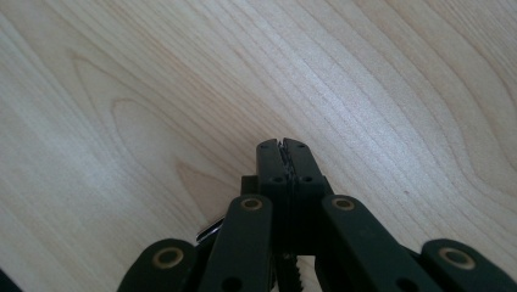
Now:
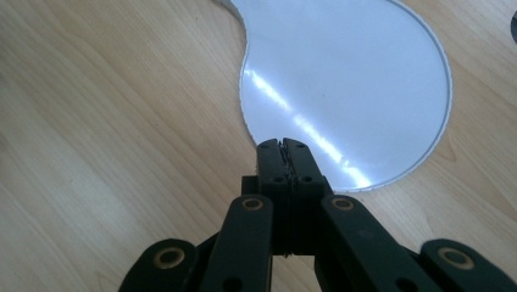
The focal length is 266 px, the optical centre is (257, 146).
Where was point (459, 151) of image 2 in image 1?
out of view
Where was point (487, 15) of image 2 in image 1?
out of view
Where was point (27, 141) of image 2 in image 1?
out of view
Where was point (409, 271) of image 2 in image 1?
on the gripper
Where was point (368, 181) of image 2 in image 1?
out of view
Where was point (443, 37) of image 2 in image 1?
out of view
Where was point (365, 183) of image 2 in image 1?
out of view
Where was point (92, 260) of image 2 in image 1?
[59, 31]
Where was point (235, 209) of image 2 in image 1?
on the gripper
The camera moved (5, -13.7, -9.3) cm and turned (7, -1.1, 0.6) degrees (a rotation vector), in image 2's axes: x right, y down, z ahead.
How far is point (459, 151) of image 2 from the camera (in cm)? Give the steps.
Same point in image 1: out of view, so can't triangulate
Depth ≈ 21.7 cm
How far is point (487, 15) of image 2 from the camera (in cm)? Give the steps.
Same point in image 1: out of view, so can't triangulate
Depth ≈ 22.4 cm
